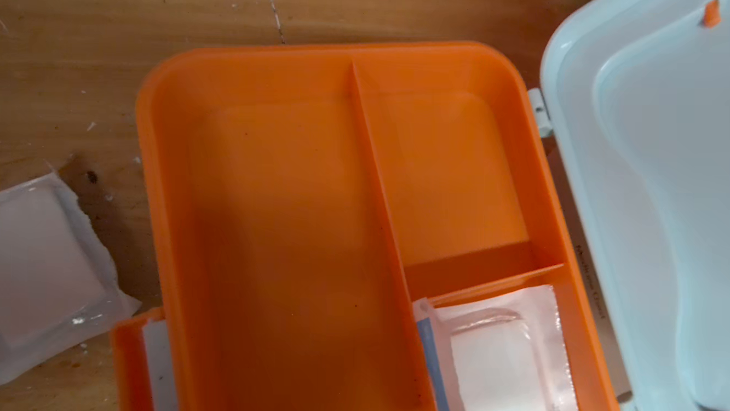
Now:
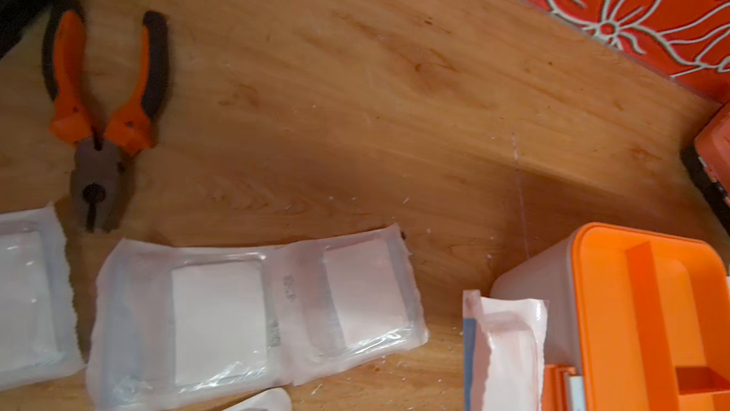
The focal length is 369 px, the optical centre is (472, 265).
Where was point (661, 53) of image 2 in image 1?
out of view
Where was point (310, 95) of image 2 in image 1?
out of view
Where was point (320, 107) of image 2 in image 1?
out of view
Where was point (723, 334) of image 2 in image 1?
[534, 183]
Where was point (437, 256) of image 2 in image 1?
hidden
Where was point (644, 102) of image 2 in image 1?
out of view
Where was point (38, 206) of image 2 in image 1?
out of view
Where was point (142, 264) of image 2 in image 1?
out of view
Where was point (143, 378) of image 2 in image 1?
out of view
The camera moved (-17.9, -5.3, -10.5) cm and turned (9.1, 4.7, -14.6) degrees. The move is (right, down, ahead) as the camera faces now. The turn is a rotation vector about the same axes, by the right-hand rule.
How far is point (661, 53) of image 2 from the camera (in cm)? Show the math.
In image 1: out of view, so can't triangulate
Depth by eye ≈ 57.3 cm
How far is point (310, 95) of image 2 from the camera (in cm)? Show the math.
In image 1: out of view, so can't triangulate
Depth by eye ≈ 32.1 cm
